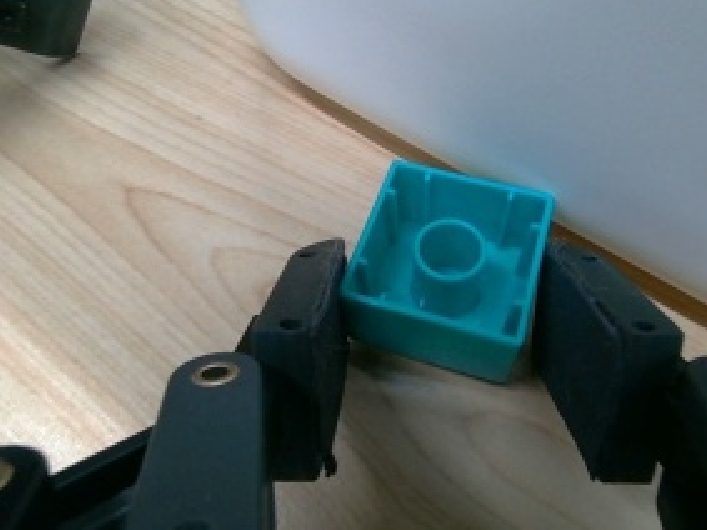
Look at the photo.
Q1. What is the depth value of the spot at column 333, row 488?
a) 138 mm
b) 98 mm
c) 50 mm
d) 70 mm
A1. b) 98 mm

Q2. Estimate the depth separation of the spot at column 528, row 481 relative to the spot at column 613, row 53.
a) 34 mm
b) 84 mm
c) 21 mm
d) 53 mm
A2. c) 21 mm

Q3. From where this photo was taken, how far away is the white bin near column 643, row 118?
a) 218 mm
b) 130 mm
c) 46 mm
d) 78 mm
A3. d) 78 mm

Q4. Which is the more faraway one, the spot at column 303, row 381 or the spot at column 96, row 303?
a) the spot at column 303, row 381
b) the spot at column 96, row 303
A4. b) the spot at column 96, row 303

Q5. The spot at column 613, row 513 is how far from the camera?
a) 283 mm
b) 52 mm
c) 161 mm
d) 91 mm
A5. d) 91 mm

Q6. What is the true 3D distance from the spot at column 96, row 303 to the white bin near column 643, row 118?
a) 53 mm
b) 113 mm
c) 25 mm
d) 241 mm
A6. b) 113 mm

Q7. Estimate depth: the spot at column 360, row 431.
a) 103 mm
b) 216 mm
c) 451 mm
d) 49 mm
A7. a) 103 mm

